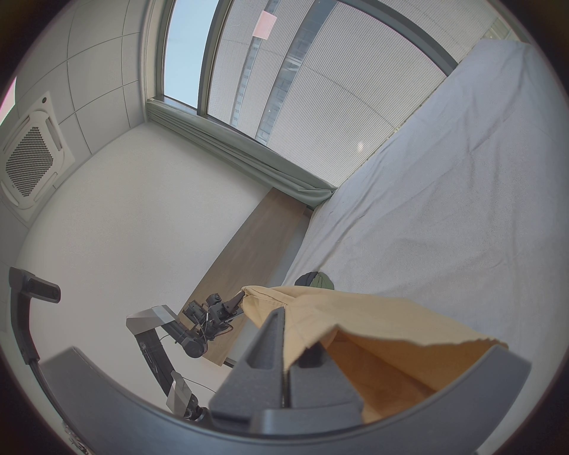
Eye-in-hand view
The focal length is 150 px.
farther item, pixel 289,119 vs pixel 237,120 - Pixel 237,120.
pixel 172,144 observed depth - 1.4 m.
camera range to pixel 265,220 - 1.3 m.
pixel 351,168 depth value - 1.2 m.
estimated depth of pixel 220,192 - 1.3 m.
